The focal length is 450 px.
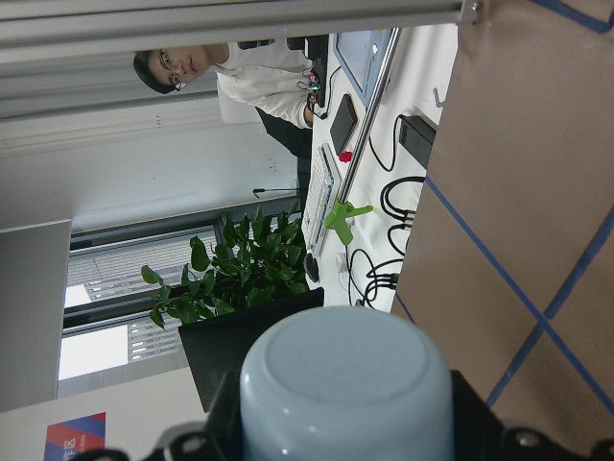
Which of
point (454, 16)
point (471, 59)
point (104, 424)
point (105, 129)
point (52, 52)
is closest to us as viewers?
point (52, 52)

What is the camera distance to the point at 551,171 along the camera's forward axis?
39.1 centimetres

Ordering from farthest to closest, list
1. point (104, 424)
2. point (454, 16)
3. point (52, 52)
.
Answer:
point (104, 424) → point (454, 16) → point (52, 52)

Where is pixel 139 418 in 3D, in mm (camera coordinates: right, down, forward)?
(-921, 1020, 2422)

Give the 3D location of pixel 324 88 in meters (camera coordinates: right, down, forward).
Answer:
(0.040, -0.358, 1.127)

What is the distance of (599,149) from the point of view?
341 millimetres

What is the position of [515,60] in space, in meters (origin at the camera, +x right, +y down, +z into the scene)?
(0.187, -0.154, 0.403)

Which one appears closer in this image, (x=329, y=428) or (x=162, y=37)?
(x=329, y=428)

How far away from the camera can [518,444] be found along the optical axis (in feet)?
0.34

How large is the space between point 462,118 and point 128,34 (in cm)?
34.6

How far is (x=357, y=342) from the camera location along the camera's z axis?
0.412ft

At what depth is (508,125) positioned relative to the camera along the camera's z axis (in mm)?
429

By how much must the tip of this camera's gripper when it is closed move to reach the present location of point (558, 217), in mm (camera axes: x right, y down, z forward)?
(208, -69, 232)

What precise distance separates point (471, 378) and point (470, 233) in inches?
7.86

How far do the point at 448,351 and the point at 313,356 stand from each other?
55.9 cm

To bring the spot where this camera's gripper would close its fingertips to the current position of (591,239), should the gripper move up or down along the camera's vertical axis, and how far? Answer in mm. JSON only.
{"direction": "up", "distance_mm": 50}

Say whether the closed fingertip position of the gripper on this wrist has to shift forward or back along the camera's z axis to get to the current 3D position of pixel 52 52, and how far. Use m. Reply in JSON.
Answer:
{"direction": "forward", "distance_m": 0.175}

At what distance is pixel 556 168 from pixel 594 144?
4.2 cm

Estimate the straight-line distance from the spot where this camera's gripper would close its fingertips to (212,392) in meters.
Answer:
1.07

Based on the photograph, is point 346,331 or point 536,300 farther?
point 536,300

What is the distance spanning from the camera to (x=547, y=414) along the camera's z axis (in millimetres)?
452

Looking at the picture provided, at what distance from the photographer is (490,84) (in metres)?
0.44

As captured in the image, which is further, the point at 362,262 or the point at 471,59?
the point at 362,262

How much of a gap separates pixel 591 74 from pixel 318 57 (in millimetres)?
823

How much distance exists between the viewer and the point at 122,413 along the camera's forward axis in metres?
2.43

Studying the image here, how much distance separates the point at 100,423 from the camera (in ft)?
7.81

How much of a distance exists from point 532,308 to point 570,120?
0.616 ft
